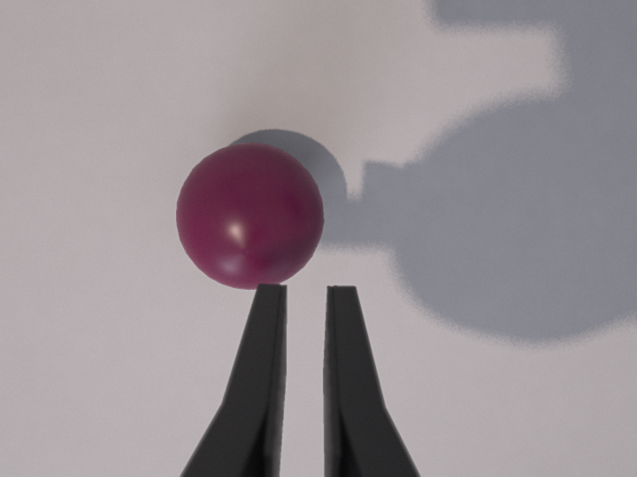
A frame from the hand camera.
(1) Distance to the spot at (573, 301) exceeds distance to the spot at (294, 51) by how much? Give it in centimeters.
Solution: roughly 4.2 cm
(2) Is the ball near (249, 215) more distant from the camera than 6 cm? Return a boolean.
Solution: true
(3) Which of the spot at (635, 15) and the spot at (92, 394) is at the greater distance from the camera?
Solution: the spot at (92, 394)
